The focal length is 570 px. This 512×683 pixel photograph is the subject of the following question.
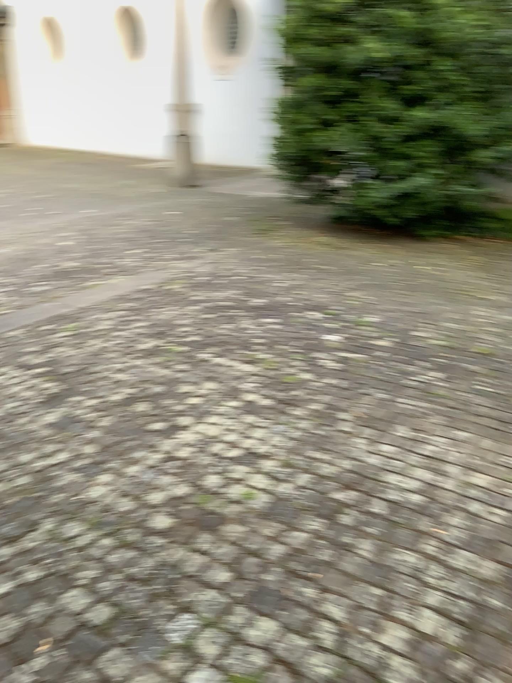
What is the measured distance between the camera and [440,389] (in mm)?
3191

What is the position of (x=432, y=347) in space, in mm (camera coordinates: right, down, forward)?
(1164, 49, 3781)

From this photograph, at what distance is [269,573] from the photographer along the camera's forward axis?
192cm

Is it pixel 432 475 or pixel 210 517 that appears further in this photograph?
pixel 432 475

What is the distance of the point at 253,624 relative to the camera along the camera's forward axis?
1721 mm

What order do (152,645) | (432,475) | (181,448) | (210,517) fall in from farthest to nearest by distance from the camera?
1. (181,448)
2. (432,475)
3. (210,517)
4. (152,645)

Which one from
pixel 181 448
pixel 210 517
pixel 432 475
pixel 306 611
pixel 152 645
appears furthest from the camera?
pixel 181 448

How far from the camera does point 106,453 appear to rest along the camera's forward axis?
2.62 meters

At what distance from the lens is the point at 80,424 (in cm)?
287

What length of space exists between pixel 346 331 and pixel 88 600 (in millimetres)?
2692

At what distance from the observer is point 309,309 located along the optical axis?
452 cm

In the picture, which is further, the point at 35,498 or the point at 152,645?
the point at 35,498

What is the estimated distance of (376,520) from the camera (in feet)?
7.09

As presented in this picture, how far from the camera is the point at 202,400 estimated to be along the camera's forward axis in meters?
3.10

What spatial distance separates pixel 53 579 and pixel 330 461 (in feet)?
3.99

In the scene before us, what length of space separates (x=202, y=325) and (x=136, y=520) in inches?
84.7

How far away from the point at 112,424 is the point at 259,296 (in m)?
2.25

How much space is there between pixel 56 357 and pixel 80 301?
1.13 meters

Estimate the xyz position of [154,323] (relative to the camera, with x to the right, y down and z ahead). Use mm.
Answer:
(-761, -124, 4223)

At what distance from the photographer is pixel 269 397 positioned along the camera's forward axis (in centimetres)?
312

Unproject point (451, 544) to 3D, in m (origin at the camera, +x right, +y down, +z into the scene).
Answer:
(0.69, 0.73, 2.03)

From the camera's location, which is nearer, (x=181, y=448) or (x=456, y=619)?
(x=456, y=619)

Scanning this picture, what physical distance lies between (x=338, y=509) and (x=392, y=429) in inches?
27.2
